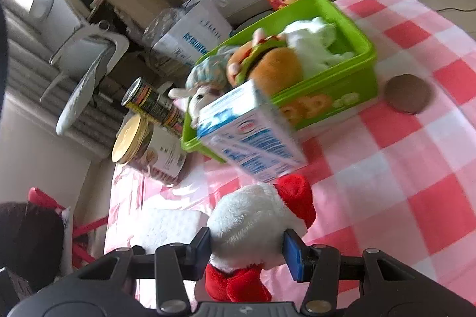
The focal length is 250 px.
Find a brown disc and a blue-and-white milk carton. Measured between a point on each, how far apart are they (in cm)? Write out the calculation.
Brown disc: at (407, 92), depth ≈ 21.1 cm
Blue-and-white milk carton: at (254, 142), depth ≈ 22.4 cm
Difference across the image ≈ 17.6 cm
Depth difference = 22.4 − 21.1 = 1.3 cm
Distance = √(difference across the image² + depth difference²) = √(17.6² + 1.3²) = 17.6 cm
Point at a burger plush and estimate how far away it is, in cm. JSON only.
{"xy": [270, 63], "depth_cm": 21.4}
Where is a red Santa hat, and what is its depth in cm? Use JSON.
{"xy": [250, 221], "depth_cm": 13.0}
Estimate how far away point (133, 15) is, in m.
0.96
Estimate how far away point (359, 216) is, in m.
0.20
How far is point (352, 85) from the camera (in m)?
0.23
